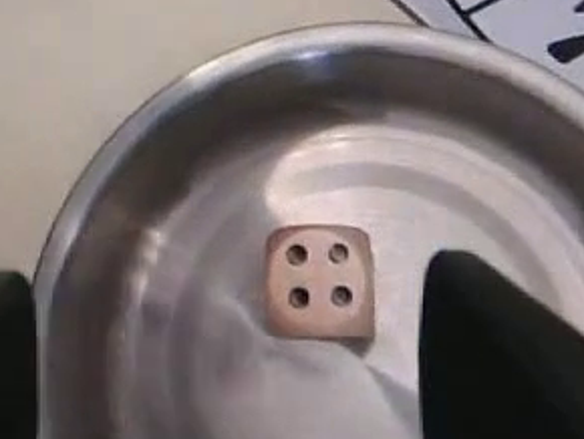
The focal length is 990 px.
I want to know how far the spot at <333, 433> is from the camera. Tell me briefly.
Depth: 297 millimetres.

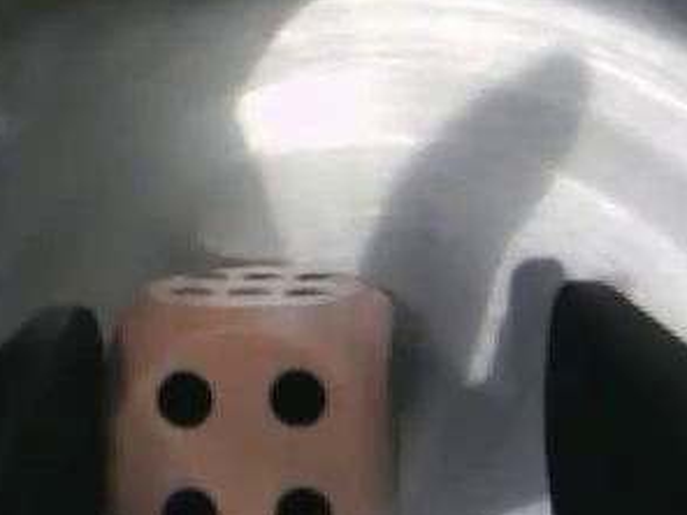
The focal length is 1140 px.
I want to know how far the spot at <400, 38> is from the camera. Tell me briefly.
Depth: 136 millimetres.

